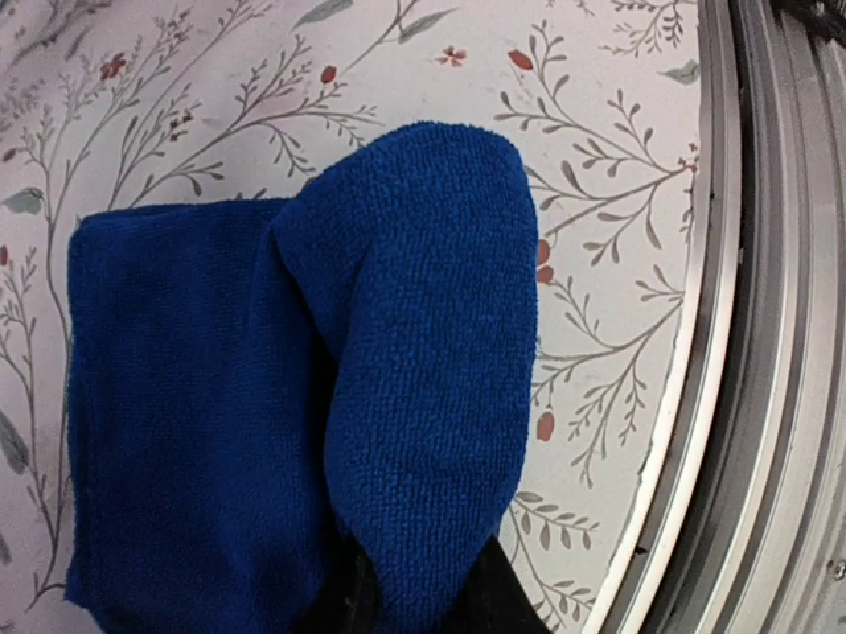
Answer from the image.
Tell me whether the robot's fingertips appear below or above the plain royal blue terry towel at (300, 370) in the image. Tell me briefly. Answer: In the image, the robot's fingertips are below the plain royal blue terry towel at (300, 370).
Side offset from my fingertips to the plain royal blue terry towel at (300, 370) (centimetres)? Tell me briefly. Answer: Roughly 2.7 centimetres left.
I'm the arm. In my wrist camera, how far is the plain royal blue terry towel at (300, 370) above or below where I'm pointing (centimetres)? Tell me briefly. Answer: 3.2 centimetres up in the wrist view.
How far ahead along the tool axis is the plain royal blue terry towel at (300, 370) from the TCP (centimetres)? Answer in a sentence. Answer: The plain royal blue terry towel at (300, 370) is 2.1 centimetres ahead.
